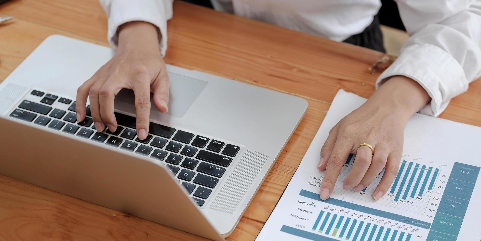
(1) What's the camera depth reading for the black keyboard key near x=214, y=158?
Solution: That's 28.2 in.
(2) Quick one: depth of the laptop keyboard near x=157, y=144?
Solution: Estimated at 28.8 in.
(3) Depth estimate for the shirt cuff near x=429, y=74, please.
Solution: 30.9 in from the camera.
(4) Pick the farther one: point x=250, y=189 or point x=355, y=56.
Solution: Point x=355, y=56 is more distant.
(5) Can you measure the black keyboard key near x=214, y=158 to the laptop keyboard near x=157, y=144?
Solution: Around 2.9 in, point to point.
